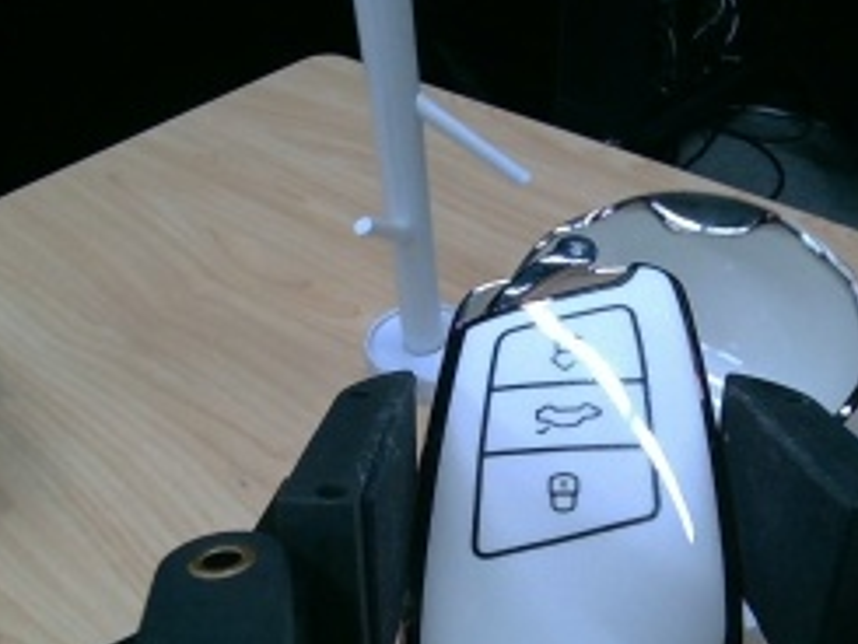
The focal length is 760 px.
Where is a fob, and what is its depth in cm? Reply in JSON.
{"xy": [572, 617], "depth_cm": 8.7}
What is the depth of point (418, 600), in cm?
9.0
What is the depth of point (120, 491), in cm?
34.0
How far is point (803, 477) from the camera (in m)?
0.078
